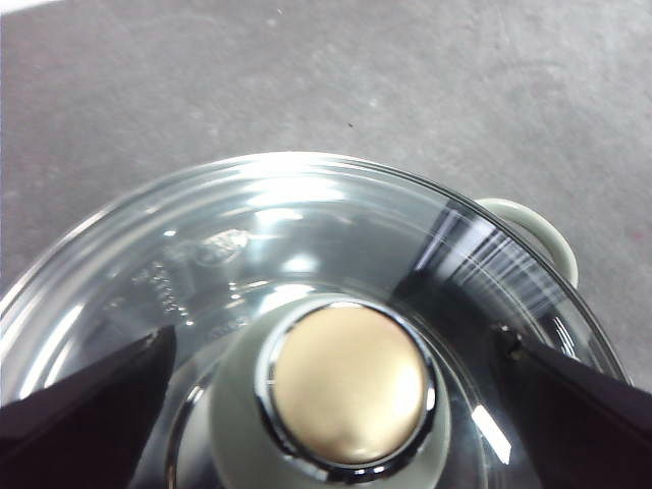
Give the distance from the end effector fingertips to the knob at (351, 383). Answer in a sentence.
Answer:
Right now, the knob at (351, 383) is 1.8 cm from the gripper tips.
